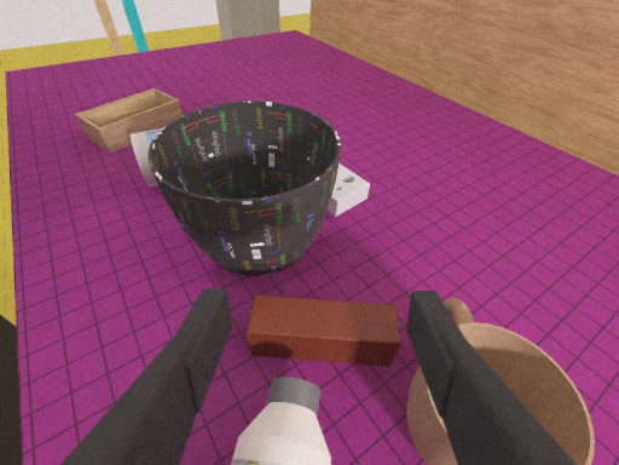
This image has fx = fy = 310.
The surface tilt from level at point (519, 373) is 87°.
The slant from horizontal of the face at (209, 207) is 89°.
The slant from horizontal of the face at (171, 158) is 86°.
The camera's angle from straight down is 44°.
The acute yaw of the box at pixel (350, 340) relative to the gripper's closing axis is 2°.
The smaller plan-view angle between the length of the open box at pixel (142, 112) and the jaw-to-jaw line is 53°.
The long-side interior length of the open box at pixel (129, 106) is 11 centimeters.
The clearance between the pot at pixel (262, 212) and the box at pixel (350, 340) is 3 centimeters.
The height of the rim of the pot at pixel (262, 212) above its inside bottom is 10 centimeters.
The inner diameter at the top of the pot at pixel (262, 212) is 14 centimeters.
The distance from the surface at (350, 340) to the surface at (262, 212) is 10 centimeters.
